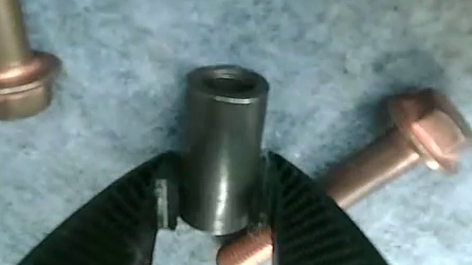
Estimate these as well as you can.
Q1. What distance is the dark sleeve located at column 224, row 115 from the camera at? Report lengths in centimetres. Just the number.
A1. 10

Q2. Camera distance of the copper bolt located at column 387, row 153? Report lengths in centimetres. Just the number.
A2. 10

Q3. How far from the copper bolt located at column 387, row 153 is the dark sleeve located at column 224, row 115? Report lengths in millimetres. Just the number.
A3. 37

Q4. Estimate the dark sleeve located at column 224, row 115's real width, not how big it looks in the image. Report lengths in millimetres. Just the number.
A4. 18

